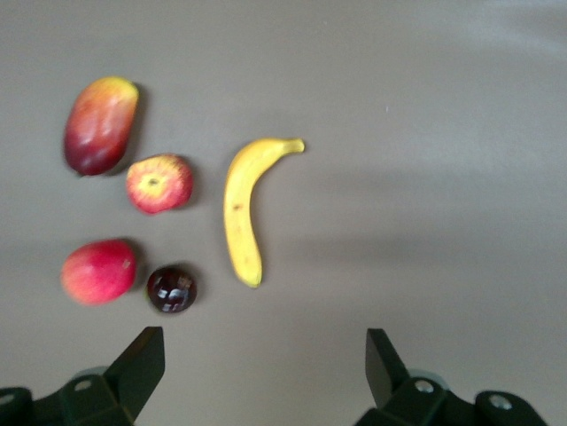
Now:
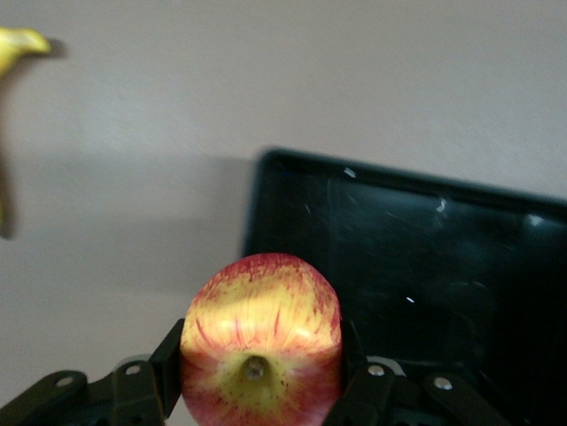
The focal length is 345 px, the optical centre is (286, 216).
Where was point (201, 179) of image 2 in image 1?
[404, 227]
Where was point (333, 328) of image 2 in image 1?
moved
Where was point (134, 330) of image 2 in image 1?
[354, 339]
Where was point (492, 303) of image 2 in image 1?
out of view
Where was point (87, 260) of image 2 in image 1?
[321, 292]
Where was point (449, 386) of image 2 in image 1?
on the gripper
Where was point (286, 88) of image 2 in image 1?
[461, 160]
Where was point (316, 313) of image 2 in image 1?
moved
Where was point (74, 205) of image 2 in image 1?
[313, 253]
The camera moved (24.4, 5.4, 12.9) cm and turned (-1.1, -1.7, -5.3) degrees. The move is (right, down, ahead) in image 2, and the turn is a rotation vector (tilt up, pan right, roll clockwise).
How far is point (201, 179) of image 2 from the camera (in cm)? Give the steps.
In image 1: (404, 227)
Lens distortion: small
Corrected for the turn = (404, 227) rotated by (1.1, 1.7, 5.3) degrees = (414, 232)
Shift in x = 414 - 201 = 213 px
Pixels from centre = 414 - 286 = 128 px
Depth = (focal length × move right - pixels from centre × move ahead) / shift = (345 × 24.4 - 128 × 12.9) / 213 = (8418 - 1651.2) / 213 = 6766.8 / 213 = 31.8 cm
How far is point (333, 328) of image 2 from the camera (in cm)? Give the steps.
In image 1: it moved, so can't triangulate
Depth ≈ 13.0 cm
